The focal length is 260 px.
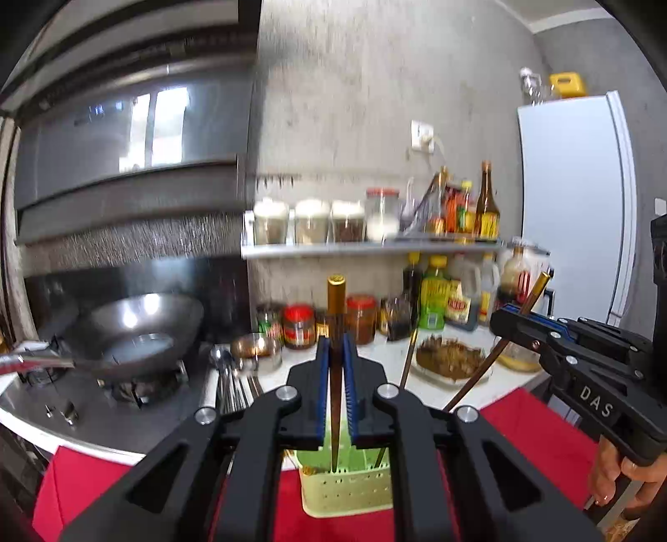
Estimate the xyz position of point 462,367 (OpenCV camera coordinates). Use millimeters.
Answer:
(305, 201, 525)

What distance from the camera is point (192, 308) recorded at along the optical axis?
519mm

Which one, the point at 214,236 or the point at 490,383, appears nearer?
the point at 490,383

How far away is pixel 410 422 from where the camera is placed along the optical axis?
63 millimetres

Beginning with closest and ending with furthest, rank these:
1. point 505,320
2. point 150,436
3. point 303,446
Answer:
point 303,446 < point 505,320 < point 150,436

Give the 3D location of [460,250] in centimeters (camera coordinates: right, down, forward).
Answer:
(36.4, -8.8, 66.5)

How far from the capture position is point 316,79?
0.553 m

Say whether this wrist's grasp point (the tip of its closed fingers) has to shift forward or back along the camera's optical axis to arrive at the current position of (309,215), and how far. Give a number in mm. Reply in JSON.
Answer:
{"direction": "forward", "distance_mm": 422}

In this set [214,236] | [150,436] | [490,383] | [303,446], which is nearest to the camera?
[303,446]

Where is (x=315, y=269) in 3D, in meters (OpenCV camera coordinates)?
(-0.047, -0.032, 0.701)

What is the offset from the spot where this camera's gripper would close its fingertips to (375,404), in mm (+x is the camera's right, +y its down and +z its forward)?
(14, 5, -55)

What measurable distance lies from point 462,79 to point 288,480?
1238 millimetres

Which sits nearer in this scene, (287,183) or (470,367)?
(470,367)

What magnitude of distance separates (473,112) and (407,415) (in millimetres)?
1049

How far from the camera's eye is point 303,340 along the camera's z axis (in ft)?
2.154

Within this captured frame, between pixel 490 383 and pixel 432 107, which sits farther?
pixel 432 107

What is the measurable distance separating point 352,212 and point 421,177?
1.009 ft

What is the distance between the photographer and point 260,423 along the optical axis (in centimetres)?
6.3

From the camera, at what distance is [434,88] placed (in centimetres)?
64.0

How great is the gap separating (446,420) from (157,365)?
0.464 m

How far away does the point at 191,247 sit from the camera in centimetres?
58.9

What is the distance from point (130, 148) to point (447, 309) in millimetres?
1041

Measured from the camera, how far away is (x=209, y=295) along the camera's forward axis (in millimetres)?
632

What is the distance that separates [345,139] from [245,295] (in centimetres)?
50.5

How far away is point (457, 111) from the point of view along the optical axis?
26.91 inches

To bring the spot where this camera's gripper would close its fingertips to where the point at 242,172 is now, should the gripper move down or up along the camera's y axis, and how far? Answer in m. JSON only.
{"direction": "up", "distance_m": 0.287}

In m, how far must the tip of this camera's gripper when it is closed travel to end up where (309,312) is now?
0.544
